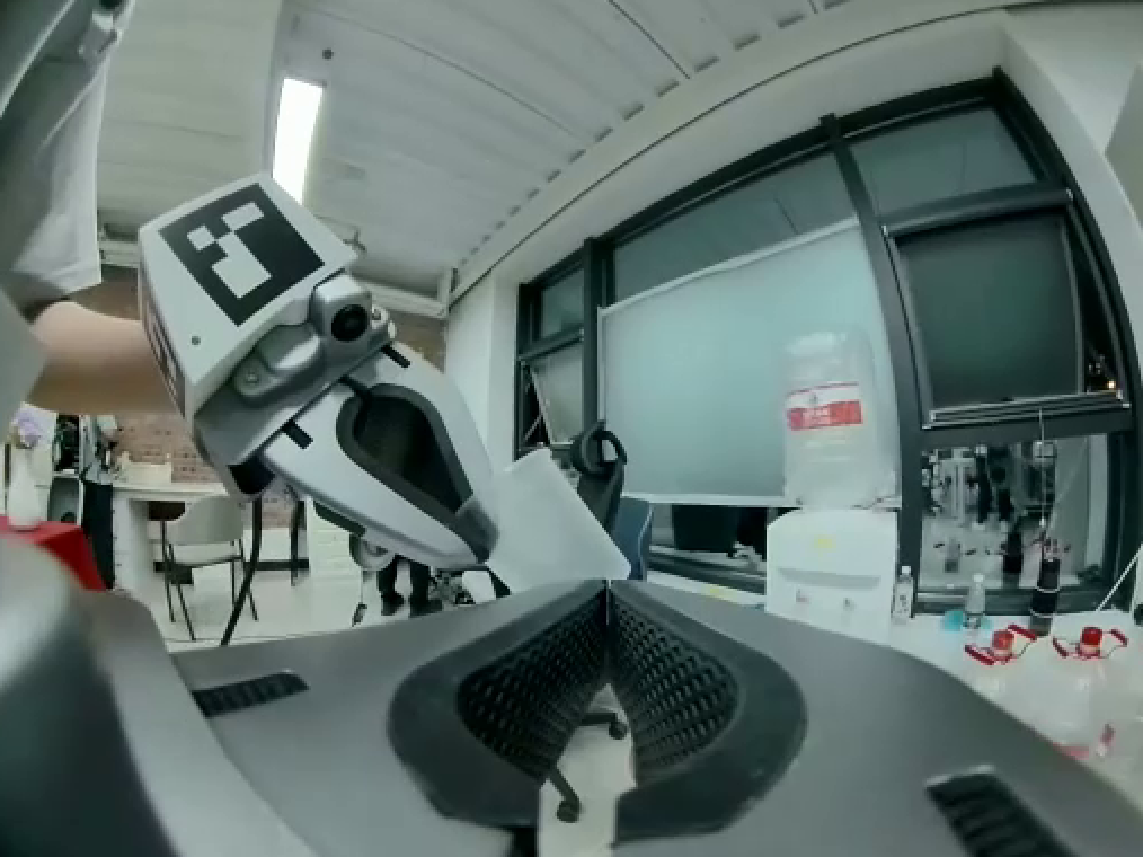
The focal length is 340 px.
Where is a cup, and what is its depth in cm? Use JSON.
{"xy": [546, 522], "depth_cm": 15.1}
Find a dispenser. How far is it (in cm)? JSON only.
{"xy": [835, 558], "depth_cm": 65.8}
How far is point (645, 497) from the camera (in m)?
1.96
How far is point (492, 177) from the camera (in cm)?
196.0
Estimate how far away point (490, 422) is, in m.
2.68
